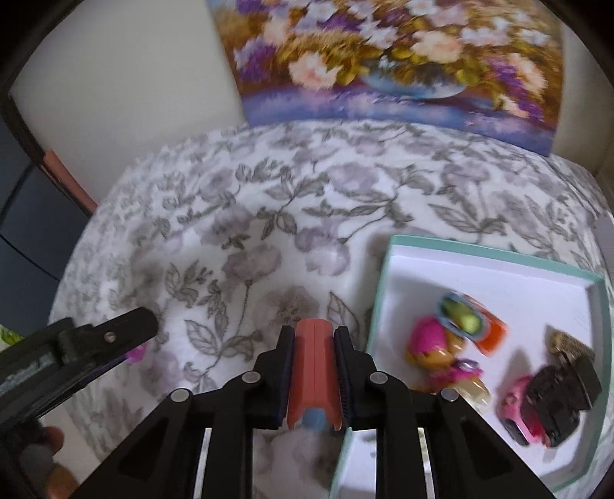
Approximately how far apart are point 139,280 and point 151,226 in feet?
0.344

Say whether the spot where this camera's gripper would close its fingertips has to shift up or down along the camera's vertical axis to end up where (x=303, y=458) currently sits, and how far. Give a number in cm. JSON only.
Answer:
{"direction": "down", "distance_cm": 11.4}

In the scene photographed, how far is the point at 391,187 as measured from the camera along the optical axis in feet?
0.801

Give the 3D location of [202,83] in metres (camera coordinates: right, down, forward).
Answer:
(-0.236, -0.405, 0.350)

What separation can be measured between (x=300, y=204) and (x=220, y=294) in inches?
5.26

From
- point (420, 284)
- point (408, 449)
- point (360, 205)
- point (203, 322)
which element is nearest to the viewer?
point (408, 449)

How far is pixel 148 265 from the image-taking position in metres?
0.277

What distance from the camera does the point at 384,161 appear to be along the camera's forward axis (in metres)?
0.268

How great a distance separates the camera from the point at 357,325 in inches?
7.43

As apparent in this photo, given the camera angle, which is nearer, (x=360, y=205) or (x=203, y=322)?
(x=203, y=322)

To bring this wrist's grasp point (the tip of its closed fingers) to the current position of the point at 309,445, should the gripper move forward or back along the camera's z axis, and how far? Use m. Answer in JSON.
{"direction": "forward", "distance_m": 0.021}

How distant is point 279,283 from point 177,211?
0.230 meters

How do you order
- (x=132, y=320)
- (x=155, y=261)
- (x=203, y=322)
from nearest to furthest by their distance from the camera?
(x=132, y=320), (x=203, y=322), (x=155, y=261)

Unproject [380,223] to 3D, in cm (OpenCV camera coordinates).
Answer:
(6.9, -4.6, 22.3)

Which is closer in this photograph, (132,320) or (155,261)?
(132,320)

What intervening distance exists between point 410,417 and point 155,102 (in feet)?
2.372

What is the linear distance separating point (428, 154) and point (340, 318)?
0.805 feet

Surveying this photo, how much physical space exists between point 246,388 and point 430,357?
119mm

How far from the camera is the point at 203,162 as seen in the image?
370 mm

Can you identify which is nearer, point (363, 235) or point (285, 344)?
point (285, 344)

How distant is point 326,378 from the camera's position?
8.9 centimetres

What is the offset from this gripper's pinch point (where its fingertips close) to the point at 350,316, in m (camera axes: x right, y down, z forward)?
(0.032, 0.001, 0.064)

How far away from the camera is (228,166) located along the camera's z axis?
0.340 m

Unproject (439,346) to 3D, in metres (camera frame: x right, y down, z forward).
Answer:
(0.083, 0.049, 0.131)

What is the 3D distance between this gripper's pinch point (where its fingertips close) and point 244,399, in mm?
67

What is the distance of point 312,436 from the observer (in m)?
0.154

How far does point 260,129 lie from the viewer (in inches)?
14.95
